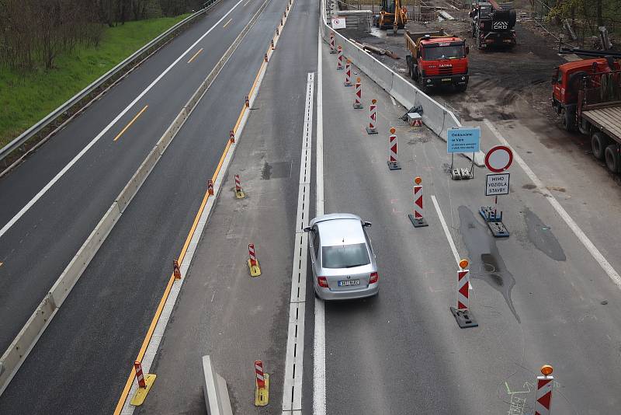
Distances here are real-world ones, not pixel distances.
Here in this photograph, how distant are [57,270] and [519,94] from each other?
2300 cm

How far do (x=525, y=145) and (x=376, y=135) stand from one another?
227 inches

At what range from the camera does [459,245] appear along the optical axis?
16438mm

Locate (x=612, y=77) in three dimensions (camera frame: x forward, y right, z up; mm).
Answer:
(21938, 10695, 4611)

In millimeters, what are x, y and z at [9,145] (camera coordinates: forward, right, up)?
(25297, -12301, 2524)

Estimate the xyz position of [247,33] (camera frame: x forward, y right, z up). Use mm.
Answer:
(51688, -5286, 14562)

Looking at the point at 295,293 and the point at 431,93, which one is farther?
the point at 431,93

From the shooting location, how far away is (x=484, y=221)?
17656 mm

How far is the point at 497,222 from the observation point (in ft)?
57.0

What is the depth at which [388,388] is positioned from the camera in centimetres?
1157

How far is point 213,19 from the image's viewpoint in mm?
59188

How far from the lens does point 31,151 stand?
1059 inches

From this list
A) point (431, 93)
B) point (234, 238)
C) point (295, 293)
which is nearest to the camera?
point (295, 293)

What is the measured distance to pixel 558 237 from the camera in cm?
1648

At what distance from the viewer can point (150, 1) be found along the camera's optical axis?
6212 cm

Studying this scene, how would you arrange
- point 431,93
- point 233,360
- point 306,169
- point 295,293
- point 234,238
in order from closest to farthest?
1. point 233,360
2. point 295,293
3. point 234,238
4. point 306,169
5. point 431,93

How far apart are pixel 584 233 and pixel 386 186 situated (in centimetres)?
630

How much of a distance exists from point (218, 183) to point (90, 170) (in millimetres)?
5769

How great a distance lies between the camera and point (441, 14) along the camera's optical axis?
189ft

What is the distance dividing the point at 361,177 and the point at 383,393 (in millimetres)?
10686

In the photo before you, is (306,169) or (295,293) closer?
(295,293)

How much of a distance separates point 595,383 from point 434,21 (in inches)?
1960
